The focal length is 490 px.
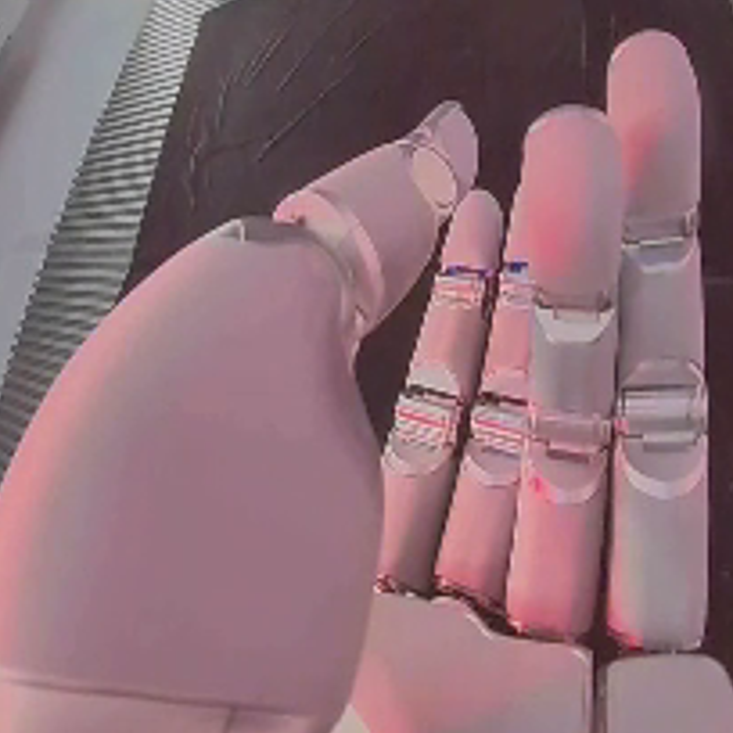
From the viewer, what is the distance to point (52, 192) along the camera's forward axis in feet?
4.622

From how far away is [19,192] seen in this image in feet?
4.848

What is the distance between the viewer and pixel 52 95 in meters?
1.633

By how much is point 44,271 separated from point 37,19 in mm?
1301

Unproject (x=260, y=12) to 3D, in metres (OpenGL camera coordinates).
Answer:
(-0.300, 0.815, -1.228)

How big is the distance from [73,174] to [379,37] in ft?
3.578

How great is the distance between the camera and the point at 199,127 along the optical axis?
3.835 ft

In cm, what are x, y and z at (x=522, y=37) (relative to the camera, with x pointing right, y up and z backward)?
(32.2, 52.0, -86.0)

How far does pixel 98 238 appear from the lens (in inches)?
48.16

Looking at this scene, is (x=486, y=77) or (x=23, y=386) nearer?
(x=486, y=77)

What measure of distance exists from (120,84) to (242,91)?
0.684 m

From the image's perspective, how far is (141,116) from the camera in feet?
4.388

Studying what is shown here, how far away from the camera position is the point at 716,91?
692 millimetres

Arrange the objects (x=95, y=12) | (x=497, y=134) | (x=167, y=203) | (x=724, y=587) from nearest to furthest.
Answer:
(x=724, y=587), (x=497, y=134), (x=167, y=203), (x=95, y=12)

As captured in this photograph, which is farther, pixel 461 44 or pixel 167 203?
pixel 167 203

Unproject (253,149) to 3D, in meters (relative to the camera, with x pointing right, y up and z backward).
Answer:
(-0.262, 0.403, -1.061)

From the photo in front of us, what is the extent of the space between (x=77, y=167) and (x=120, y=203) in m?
0.358

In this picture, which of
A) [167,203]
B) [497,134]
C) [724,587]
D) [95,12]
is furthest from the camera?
[95,12]

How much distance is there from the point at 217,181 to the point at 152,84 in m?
0.598

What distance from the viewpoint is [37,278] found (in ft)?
4.226

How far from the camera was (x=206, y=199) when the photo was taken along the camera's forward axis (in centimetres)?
107.2

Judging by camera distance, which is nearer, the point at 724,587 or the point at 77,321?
the point at 724,587

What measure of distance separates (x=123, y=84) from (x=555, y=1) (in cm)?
140.7
